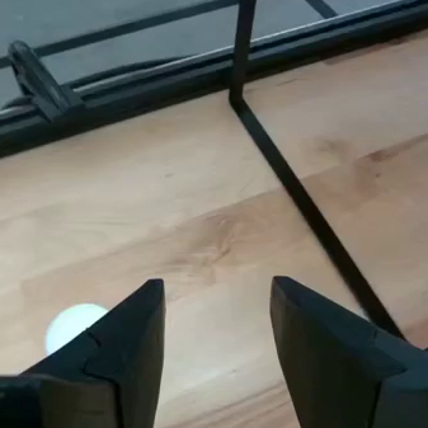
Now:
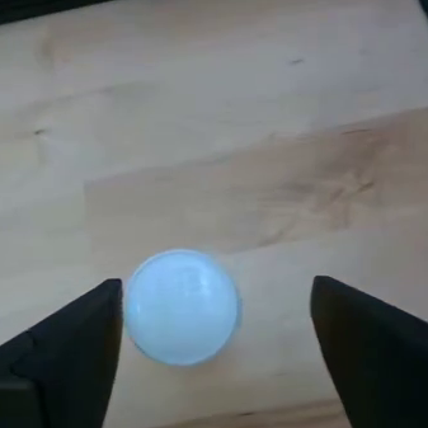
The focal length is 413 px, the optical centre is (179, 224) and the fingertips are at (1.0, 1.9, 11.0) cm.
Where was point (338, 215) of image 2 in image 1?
[207, 276]
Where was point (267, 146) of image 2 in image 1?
[153, 236]
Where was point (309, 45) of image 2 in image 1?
[176, 163]
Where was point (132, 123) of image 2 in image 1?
[54, 233]
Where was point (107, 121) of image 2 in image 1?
[34, 234]
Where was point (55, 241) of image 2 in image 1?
[0, 330]
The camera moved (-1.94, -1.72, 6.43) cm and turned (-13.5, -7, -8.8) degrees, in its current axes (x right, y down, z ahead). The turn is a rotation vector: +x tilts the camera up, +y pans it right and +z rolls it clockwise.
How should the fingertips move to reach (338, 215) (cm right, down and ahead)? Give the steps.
In image 1: (207, 276)
Lens distortion: small
Without the rotation = (207, 276) rotated by (13.5, 7, 8.8) degrees = (257, 186)
Parallax in x = 257 - 338 = -81 px
Pixels from centre = 257 - 179 = 78 px
Depth = (focal length * move right - pixels from centre * move ahead) / parallax = (413 * (-1.94) - 78 * 6.43) / (-81) = (-801.22 - 501.54) / (-81) = -1302.76 / (-81) = 16.1 cm
Right of the camera = (x - centre x) * depth / focal length = (338 - 179) * 16.1 / 413 = 6.2 cm
Down from the camera = (y - centre y) * depth / focal length = (215 - 224) * 16.1 / 413 = -0.4 cm
Offset = (right, down, depth) - fingertips = (6.2, -0.4, 16.1) - (1.0, 1.9, 11.0) = (5.2, -2.3, 5.1) cm
Would closing now pinch that exact spot? no
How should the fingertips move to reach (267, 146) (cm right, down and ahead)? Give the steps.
In image 1: (153, 236)
Lens distortion: small
Without the rotation = (153, 236) rotated by (13.5, 7, 8.8) degrees = (210, 137)
Parallax in x = 210 - 267 = -57 px
Pixels from centre = 210 - 179 = 31 px
Depth = (focal length * move right - pixels from centre * move ahead) / parallax = (413 * (-1.94) - 31 * 6.43) / (-57) = (-801.22 - 199.33) / (-57) = -1000.55 / (-57) = 17.6 cm
Right of the camera = (x - centre x) * depth / focal length = (267 - 179) * 17.6 / 413 = 3.8 cm
Down from the camera = (y - centre y) * depth / focal length = (146 - 224) * 17.6 / 413 = -3.3 cm
Offset = (right, down, depth) - fingertips = (3.8, -3.3, 17.6) - (1.0, 1.9, 11.0) = (2.8, -5.2, 6.6) cm
Would closing now pinch that exact spot? no
